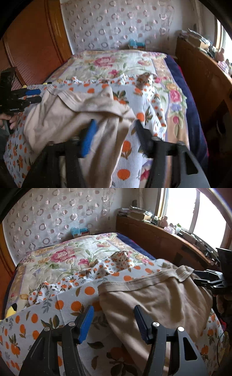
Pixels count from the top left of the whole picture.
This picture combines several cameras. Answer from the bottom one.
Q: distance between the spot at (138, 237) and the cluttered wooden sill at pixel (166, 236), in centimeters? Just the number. 52.6
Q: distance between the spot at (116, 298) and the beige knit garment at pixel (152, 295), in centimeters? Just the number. 6.2
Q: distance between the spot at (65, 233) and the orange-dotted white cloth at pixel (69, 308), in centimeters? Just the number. 169.1
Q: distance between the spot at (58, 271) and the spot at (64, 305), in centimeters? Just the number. 49.9
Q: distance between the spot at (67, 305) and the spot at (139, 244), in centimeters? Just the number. 154.3
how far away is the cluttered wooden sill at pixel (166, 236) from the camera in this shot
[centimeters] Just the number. 93.0
